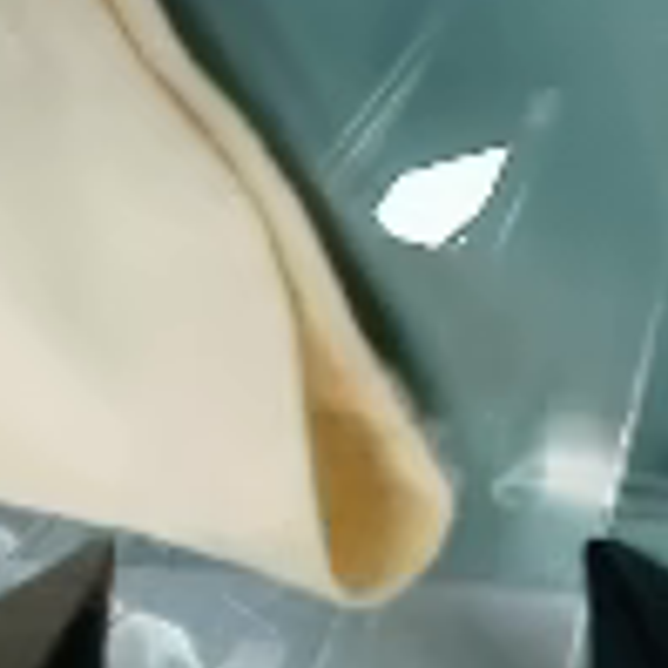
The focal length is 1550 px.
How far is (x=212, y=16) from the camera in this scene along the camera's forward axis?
14.7 cm

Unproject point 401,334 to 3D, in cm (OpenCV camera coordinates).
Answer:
(0.8, 0.0, 17.6)

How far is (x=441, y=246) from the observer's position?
15.9 centimetres

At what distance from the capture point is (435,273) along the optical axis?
0.163m

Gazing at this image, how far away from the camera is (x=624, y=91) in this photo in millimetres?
129

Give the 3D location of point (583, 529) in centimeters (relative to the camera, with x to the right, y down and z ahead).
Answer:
(3.1, 2.4, 19.2)

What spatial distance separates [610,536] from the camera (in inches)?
7.60

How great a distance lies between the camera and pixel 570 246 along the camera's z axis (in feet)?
0.489

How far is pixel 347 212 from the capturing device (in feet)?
0.532

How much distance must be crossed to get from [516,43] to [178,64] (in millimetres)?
36

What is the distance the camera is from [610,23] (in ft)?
0.406

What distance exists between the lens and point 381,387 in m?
0.178

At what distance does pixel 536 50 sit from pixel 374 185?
1.20 inches

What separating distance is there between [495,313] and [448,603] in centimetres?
7.8

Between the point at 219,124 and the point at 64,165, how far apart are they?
2.5cm

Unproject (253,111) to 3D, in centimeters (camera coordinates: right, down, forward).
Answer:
(-0.8, -2.3, 15.6)
